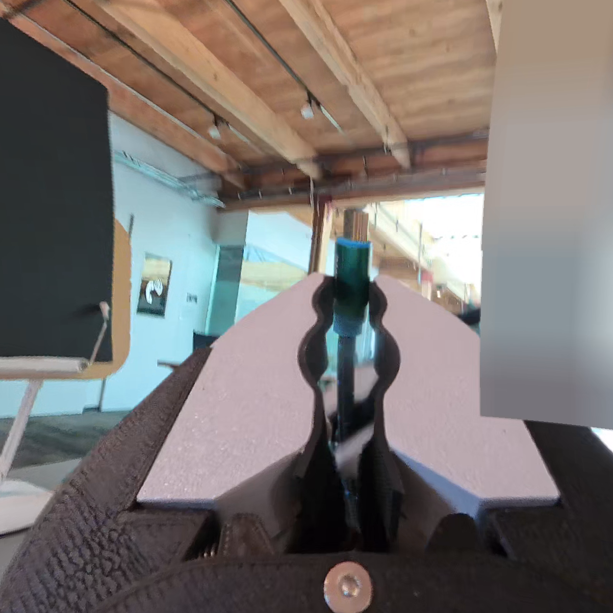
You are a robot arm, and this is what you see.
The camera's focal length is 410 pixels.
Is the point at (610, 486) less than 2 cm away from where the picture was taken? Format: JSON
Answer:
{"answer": false}
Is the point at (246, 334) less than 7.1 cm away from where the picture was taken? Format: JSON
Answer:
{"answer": false}
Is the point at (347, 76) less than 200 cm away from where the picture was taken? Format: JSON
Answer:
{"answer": false}
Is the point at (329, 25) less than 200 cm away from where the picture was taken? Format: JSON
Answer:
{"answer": false}
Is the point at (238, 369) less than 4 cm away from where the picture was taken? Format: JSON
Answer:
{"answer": false}
